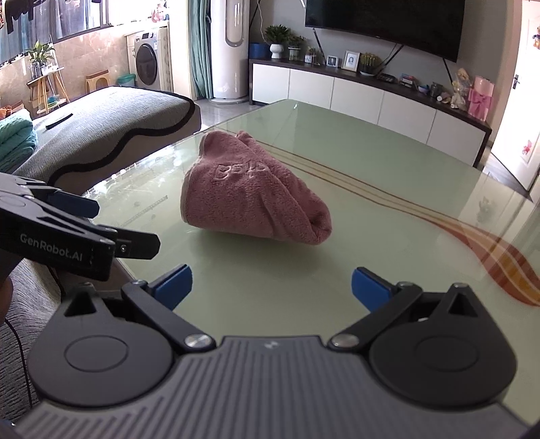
The pink towel: how wide (centimetres)? ~15.3 cm
Guess how far the television is from the lens. In centimetres, please. ~111.8 cm
